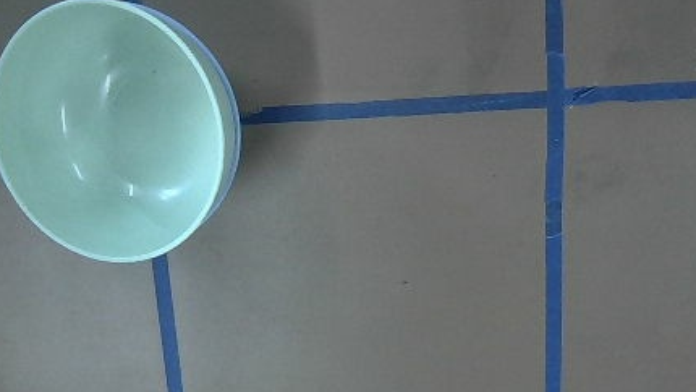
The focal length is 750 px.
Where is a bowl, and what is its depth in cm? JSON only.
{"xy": [114, 114], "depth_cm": 44.8}
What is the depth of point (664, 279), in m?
0.470
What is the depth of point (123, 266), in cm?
47.9
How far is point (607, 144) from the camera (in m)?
0.452
